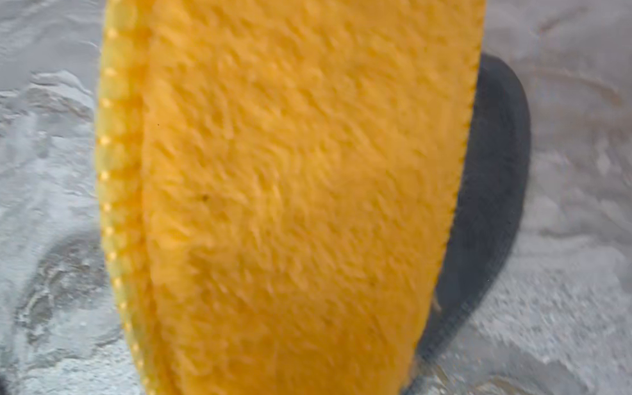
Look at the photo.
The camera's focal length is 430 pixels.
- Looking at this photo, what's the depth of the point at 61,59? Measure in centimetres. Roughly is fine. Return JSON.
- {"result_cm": 30}
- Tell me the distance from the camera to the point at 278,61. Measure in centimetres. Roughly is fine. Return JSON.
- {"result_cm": 7}
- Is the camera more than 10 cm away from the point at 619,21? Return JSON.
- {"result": true}
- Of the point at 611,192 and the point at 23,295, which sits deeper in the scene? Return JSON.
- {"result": "point at 23,295"}
